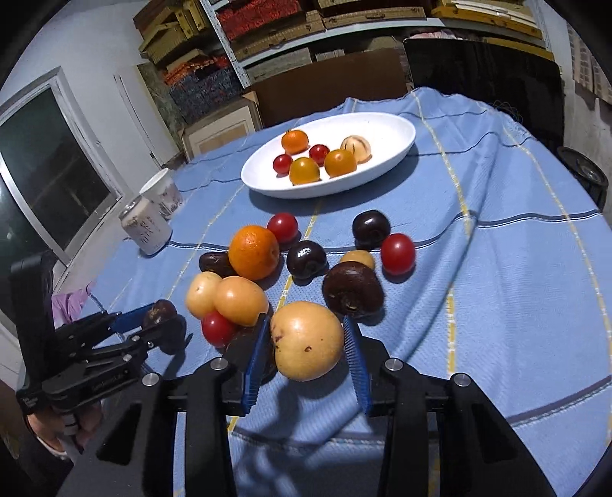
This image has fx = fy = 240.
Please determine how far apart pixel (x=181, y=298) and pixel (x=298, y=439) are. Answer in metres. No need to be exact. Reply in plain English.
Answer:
I get 0.20 m.
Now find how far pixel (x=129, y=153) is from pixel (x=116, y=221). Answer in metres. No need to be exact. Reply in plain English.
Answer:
About 0.44 m apart.
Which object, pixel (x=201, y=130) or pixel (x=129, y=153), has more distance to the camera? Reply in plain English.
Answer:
Pixel (x=201, y=130) is the more distant one.
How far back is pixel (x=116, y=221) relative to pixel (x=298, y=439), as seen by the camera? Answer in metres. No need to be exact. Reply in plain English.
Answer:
Roughly 0.96 m farther from the camera.
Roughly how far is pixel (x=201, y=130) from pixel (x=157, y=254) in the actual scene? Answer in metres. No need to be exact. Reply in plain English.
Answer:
~1.34 m
